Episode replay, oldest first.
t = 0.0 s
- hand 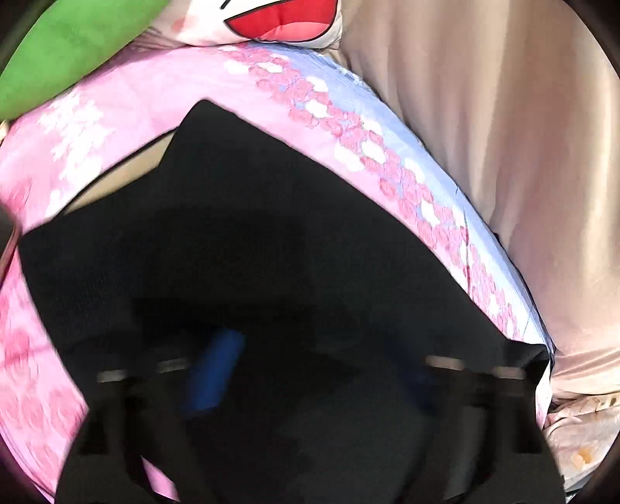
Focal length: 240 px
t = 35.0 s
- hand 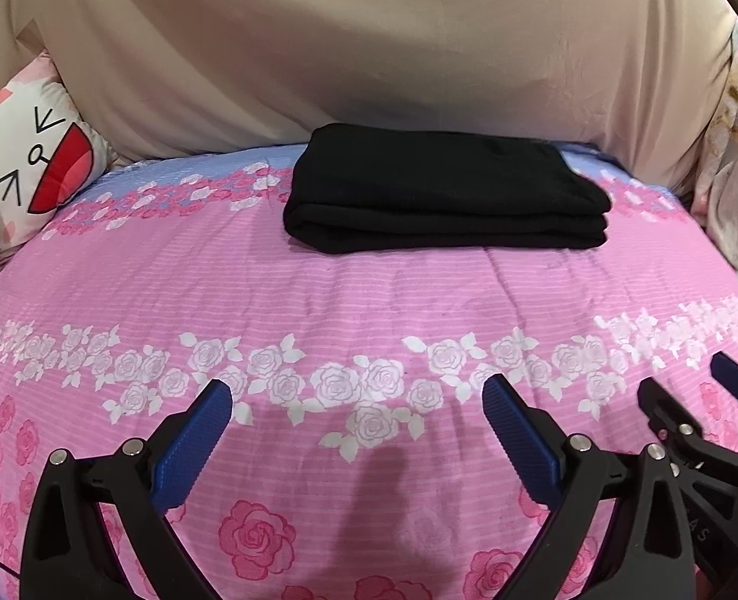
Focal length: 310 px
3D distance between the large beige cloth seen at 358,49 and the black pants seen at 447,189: 23cm.
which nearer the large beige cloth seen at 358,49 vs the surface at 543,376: The surface at 543,376.
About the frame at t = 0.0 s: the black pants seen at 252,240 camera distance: 13cm.
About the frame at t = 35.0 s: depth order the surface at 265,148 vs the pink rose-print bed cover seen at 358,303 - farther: The surface at 265,148.
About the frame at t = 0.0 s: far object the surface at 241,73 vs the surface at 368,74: The surface at 368,74.
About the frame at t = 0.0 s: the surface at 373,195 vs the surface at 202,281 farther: The surface at 373,195.
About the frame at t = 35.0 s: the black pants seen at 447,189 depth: 23cm.
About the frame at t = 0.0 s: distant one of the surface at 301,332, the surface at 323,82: The surface at 323,82.
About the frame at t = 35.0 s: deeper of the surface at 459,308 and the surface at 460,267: The surface at 460,267.
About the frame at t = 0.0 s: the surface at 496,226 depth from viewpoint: 34cm.
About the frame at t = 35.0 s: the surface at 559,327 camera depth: 19cm.
